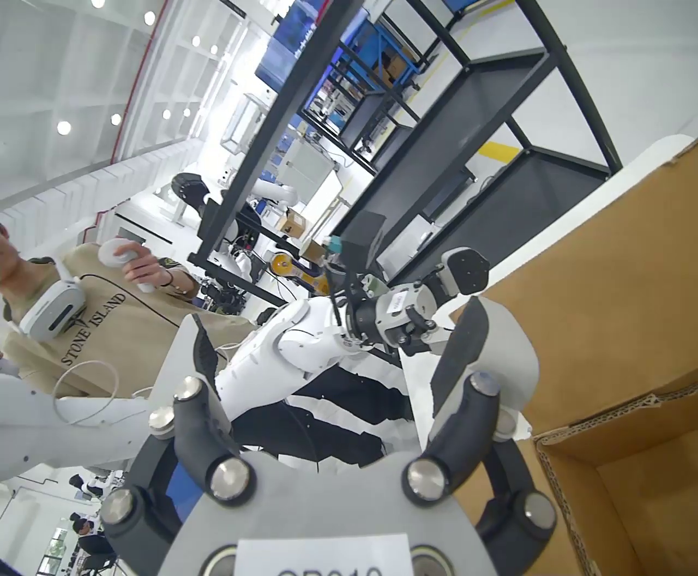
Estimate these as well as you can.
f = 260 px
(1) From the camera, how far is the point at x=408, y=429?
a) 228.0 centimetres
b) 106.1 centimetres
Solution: b
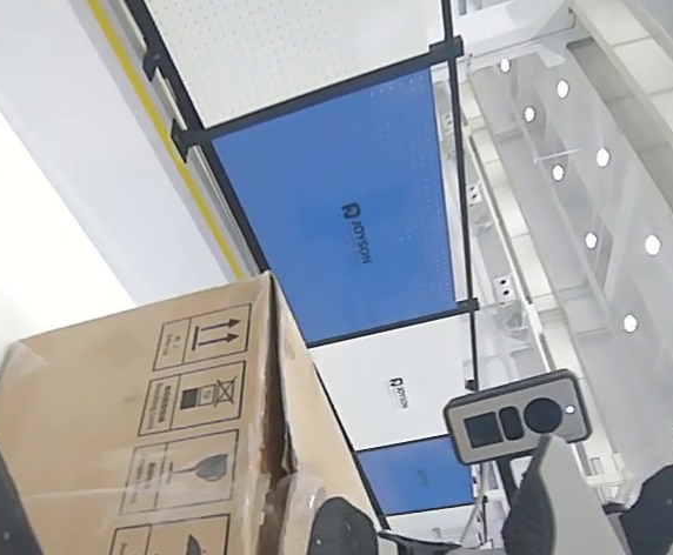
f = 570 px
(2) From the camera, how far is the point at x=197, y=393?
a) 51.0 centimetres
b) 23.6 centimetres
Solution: b
